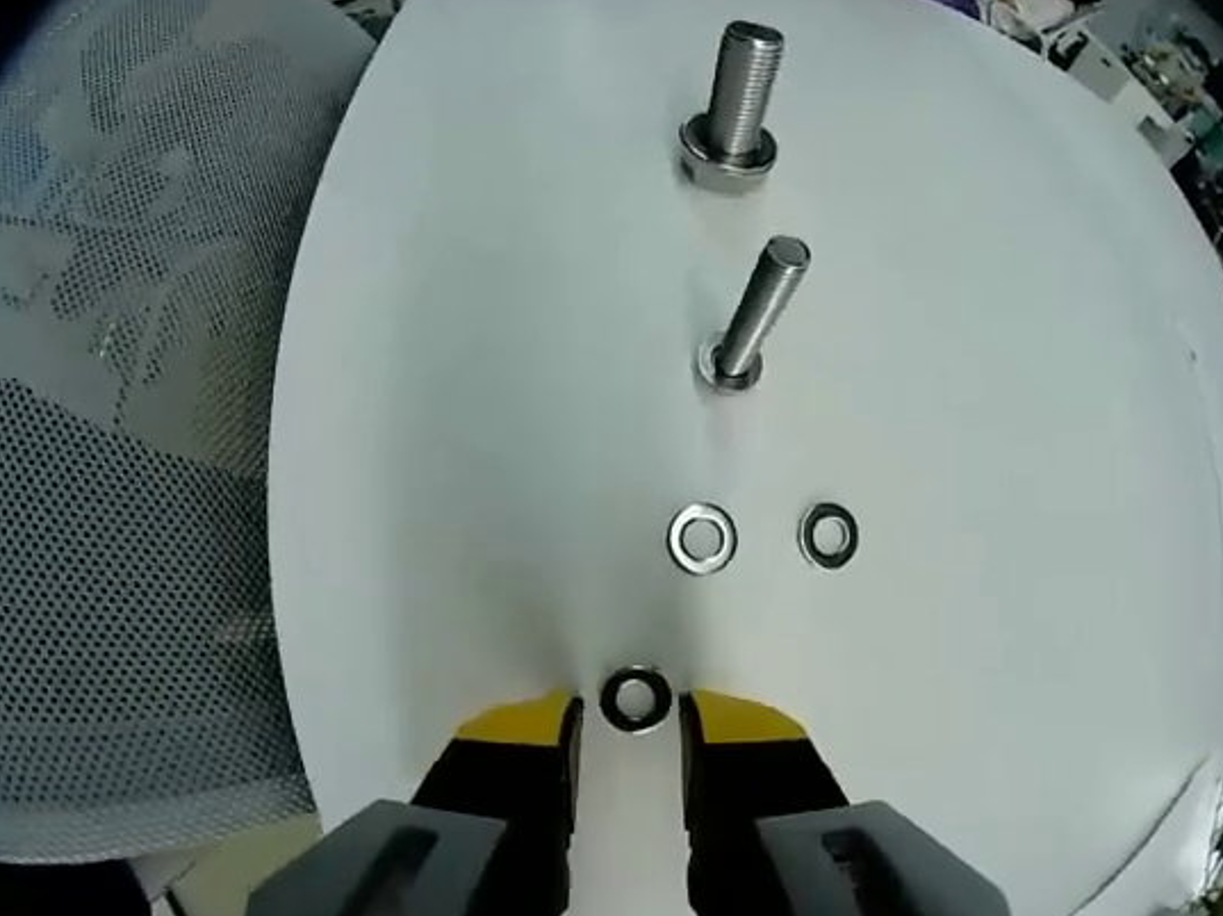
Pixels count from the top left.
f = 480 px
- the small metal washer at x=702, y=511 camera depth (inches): 5.3
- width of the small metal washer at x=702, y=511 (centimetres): 2.0
